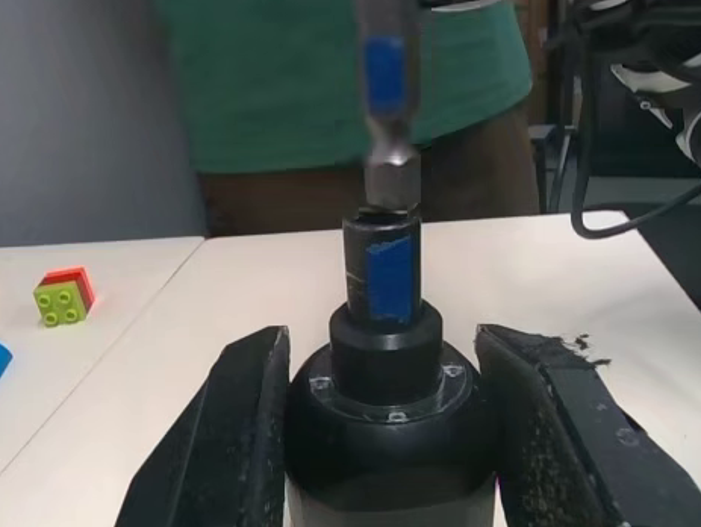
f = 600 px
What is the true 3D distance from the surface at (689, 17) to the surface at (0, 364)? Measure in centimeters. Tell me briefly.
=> The surface at (0, 364) lies at a distance from the surface at (689, 17) of about 45.3 cm.
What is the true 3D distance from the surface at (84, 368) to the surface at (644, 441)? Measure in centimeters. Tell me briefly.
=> The surface at (644, 441) lies at a distance from the surface at (84, 368) of about 41.2 cm.
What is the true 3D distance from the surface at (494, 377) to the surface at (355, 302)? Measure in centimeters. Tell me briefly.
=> The surface at (355, 302) lies at a distance from the surface at (494, 377) of about 2.4 cm.
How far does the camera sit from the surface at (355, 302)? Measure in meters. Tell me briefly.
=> The camera is separated from the surface at (355, 302) by 0.078 m.
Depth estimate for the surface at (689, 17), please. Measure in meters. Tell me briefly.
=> The z-distance from the camera to the surface at (689, 17) is 0.219 m.
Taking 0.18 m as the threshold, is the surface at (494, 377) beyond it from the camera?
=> No
